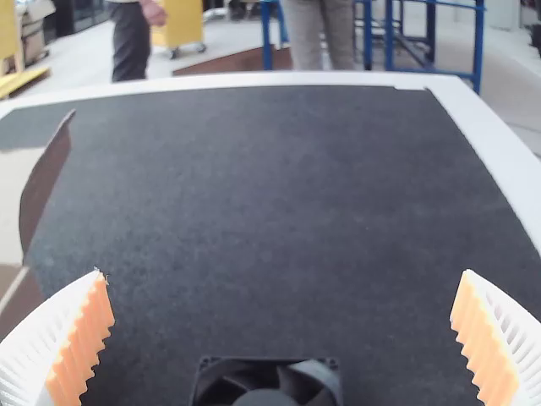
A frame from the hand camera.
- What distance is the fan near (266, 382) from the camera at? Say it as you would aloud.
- Thirty centimetres.
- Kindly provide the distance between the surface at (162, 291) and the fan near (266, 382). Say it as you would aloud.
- Fifteen centimetres.
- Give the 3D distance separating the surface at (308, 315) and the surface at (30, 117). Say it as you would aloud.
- Eighty-seven centimetres.
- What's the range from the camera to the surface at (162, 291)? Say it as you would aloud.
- Forty-one centimetres.
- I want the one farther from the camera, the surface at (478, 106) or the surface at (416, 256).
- The surface at (478, 106).
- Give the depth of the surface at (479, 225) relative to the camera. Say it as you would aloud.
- Forty-eight centimetres.
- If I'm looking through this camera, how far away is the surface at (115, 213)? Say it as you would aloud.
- Fifty-three centimetres.
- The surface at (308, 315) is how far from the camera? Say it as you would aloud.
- Thirty-seven centimetres.
